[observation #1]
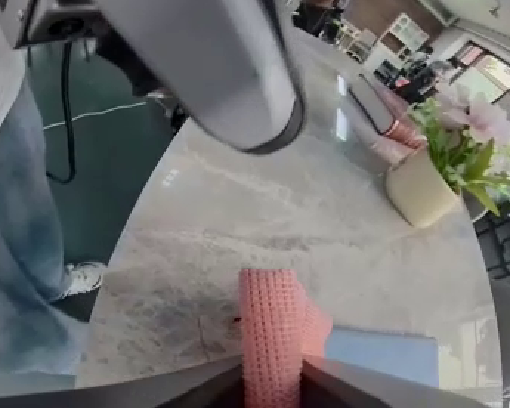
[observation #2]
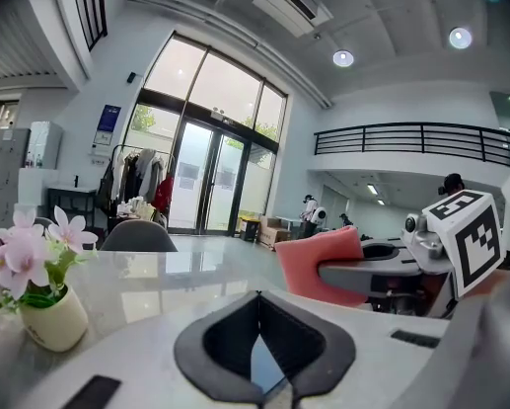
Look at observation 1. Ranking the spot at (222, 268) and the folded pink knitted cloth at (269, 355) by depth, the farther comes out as the spot at (222, 268).
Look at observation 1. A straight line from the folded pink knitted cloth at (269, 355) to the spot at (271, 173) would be 18.7 centimeters long.
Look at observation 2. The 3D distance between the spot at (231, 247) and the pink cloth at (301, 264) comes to 288.4 centimeters.
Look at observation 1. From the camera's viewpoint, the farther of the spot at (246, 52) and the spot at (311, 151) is the spot at (311, 151).
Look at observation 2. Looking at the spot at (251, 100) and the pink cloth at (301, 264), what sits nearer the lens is the pink cloth at (301, 264).
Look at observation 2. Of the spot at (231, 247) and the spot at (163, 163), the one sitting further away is the spot at (231, 247).
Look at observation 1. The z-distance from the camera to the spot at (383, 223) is 26.0 centimeters.
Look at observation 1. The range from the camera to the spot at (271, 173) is 22.5 centimeters.
